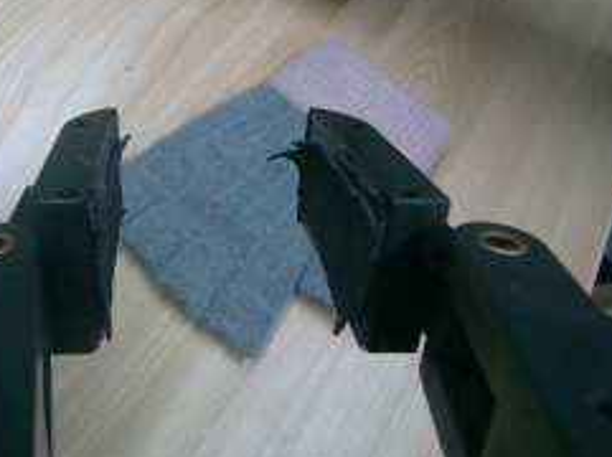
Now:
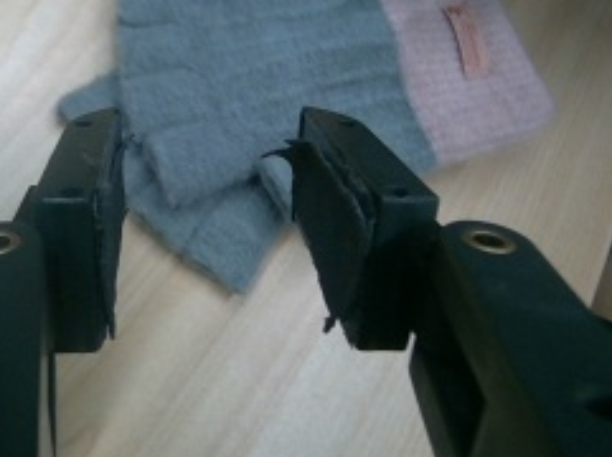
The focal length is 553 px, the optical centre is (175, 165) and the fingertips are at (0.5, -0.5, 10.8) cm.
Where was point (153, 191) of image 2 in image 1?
[174, 265]
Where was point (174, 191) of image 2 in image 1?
[193, 265]
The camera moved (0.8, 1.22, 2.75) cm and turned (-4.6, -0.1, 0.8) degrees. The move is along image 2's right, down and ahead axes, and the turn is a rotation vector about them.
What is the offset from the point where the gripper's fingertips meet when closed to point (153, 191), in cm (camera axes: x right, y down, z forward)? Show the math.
Same point in image 1: (174, 265)
Lens distortion: small
Corrected for the turn = (174, 265) rotated by (4.6, 0.1, -0.8) degrees = (176, 220)
Disparity in y = 220 - 191 = 29 px
Pixels from centre = 220 - 165 = 55 px
Depth = (focal length * move down - pixels from centre * move ahead) / disparity = (553 * 1.22 - 55 * 2.75) / 29 = (674.66 - 151.25) / 29 = 523.41 / 29 = 18.0 cm
Right of the camera = (x - centre x) * depth / focal length = (153 - 175) * 18.0 / 553 = -0.7 cm
Down from the camera = (y - centre y) * depth / focal length = (191 - 165) * 18.0 / 553 = 0.8 cm
Offset = (right, down, depth) - fingertips = (-0.7, 0.8, 18.0) - (0.5, -0.5, 10.8) = (-1.2, 1.3, 7.2) cm
Between the fingers? no
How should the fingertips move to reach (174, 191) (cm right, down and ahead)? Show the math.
Same point in image 1: (193, 265)
Lens distortion: small
Corrected for the turn = (193, 265) rotated by (4.6, 0.1, -0.8) degrees = (195, 219)
Disparity in y = 219 - 191 = 28 px
Pixels from centre = 219 - 165 = 54 px
Depth = (focal length * move down - pixels from centre * move ahead) / disparity = (553 * 1.22 - 54 * 2.75) / 28 = (674.66 - 148.5) / 28 = 526.16 / 28 = 18.8 cm
Right of the camera = (x - centre x) * depth / focal length = (174 - 175) * 18.8 / 553 = 0.0 cm
Down from the camera = (y - centre y) * depth / focal length = (191 - 165) * 18.8 / 553 = 0.9 cm
Offset = (right, down, depth) - fingertips = (0.0, 0.9, 18.8) - (0.5, -0.5, 10.8) = (-0.5, 1.4, 8.0) cm
Between the fingers? no
